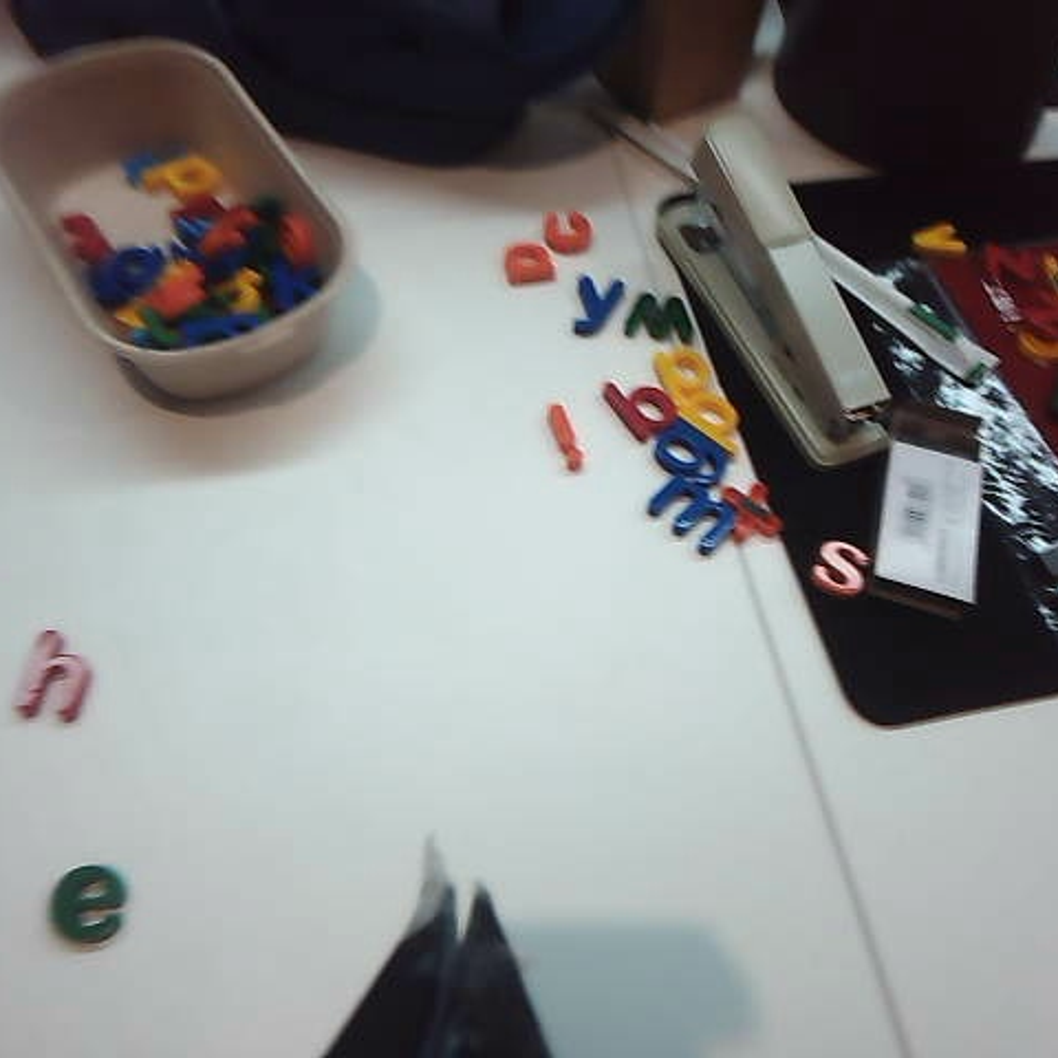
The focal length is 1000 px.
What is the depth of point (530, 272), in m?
0.474
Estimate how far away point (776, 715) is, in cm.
37.3
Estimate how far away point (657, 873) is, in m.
0.339
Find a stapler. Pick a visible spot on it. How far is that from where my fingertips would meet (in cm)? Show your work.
Where the fingertips would meet: at (458, 916), depth ≈ 9.6 cm
Stapler: at (739, 236), depth ≈ 44.1 cm
Forward = object depth - fingertip depth = 44.1 - 9.6 = 34.5 cm
Right of the fingertips ≈ 9.1 cm
Down from the fingertips ≈ -16.4 cm
Straight-line distance = sqrt(forward^2 + right^2 + down^2) = sqrt(34.5^2 + 9.1^2 + (-16.4)^2) = 39.3 cm
